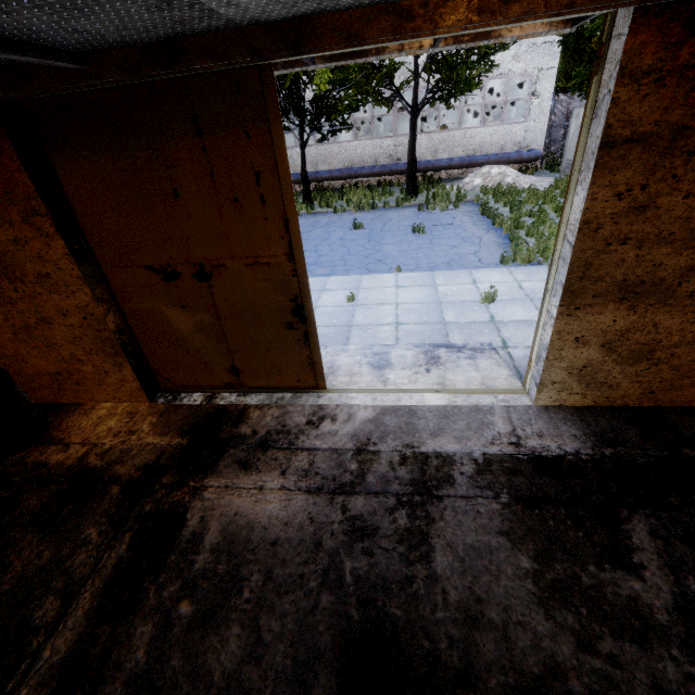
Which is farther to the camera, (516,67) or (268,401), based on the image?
(516,67)

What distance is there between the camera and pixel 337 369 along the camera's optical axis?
5.93 metres

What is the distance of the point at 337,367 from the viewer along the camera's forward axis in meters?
6.02

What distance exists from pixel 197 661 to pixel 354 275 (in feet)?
29.2

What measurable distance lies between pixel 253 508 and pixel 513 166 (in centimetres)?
2607

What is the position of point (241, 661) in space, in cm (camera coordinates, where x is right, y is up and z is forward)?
(-80, -239, 264)

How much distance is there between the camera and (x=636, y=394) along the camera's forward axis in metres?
4.29

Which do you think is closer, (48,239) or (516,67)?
(48,239)

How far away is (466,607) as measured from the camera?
2787mm

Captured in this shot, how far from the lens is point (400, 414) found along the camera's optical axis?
4.67m

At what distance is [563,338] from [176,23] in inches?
176

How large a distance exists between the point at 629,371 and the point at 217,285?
5149 mm

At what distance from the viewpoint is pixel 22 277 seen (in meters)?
4.39

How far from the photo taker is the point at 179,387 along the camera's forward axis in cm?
556

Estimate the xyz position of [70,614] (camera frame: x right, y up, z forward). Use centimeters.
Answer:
(-242, -233, 303)

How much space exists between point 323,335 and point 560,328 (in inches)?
181

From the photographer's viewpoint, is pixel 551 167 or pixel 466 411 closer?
pixel 466 411

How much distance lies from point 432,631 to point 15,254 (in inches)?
234

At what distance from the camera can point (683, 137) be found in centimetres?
288

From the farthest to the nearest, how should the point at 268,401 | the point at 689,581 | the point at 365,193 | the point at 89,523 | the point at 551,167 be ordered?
the point at 551,167 > the point at 365,193 > the point at 268,401 > the point at 89,523 > the point at 689,581

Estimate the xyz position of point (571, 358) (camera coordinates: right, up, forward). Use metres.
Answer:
(2.66, -0.14, 4.12)

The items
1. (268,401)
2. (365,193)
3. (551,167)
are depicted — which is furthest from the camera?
(551,167)

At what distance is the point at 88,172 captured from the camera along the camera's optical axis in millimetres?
3879
